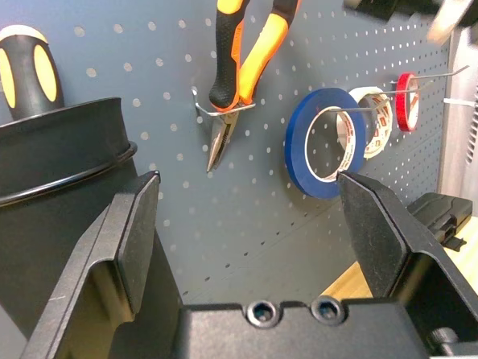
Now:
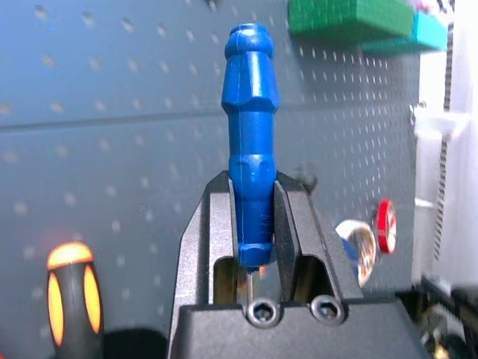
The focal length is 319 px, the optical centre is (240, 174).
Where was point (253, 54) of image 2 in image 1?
out of view
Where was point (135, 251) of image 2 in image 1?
[119, 74]
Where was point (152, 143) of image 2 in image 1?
out of view
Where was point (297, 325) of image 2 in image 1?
on the gripper
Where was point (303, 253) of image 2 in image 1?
moved
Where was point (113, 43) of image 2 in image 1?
out of view
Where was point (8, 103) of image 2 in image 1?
out of view
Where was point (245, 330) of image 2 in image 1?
on the gripper
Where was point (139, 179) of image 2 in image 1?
out of view
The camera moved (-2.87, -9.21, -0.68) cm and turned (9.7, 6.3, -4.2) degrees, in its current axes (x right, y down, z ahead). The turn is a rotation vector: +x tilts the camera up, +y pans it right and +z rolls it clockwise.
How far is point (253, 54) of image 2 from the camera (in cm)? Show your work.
Same point in image 1: out of view, so can't triangulate
Estimated depth: about 17.6 cm
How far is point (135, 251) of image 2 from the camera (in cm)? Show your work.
Same point in image 1: (119, 74)
Lens distortion: small
Without the rotation = (119, 74) rotated by (-9.7, -6.3, 4.2) degrees = (89, 118)
Parallax in y = 118 - 251 = -133 px
Pixels from centre = 118 - 174 = -56 px
Depth = (focal length * move down - pixels from centre * move ahead) / parallax = (319 * (-9.21) - (-56) * (-0.68)) / (-133) = (-2937.99 - 38.08) / (-133) = -2976.07 / (-133) = 22.4 cm
